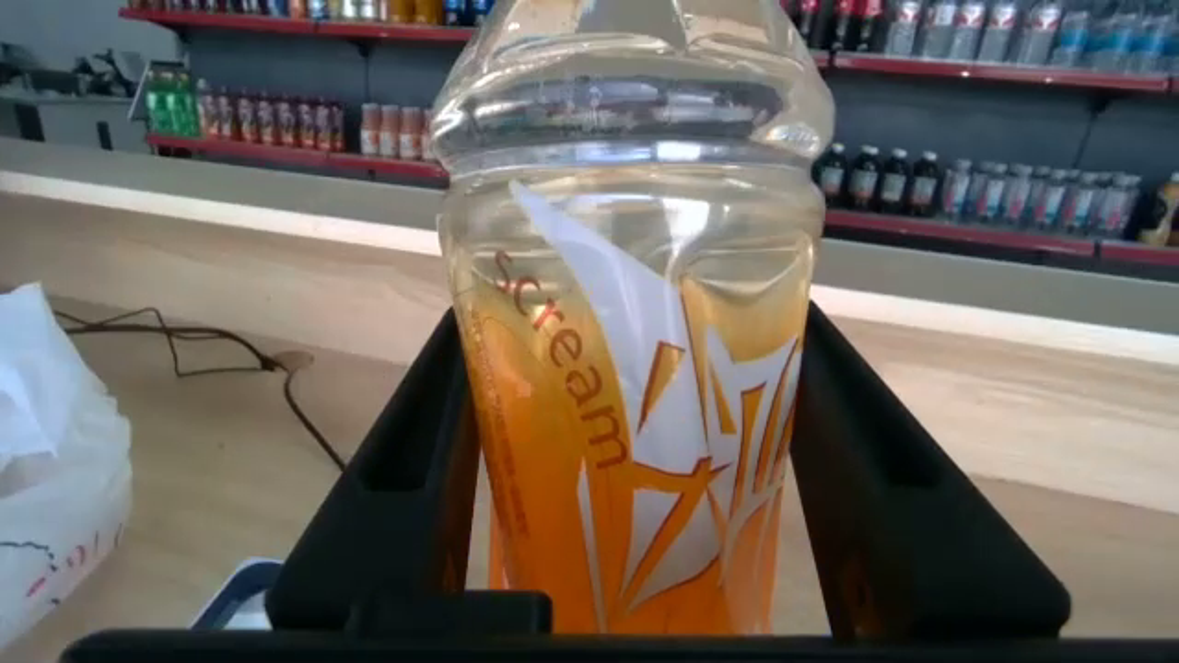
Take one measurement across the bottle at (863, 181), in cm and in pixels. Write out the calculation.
True size ≈ 17.3 cm
Edge pixels: (860, 209), (868, 147)
Size in the image = √((868 - 860)² + (209 - 147)²) = 63 px
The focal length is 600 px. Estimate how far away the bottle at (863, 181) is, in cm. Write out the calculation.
Depth = focal length × true size / size in the image = 600 × 17.3 / 63 = 164.8 cm
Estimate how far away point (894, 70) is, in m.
1.553
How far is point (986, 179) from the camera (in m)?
1.576
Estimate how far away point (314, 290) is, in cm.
56.7
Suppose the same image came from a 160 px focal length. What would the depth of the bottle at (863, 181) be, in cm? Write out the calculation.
Depth = focal length × true size / size in the image = 160 × 17.3 / 63 = 43.9 cm
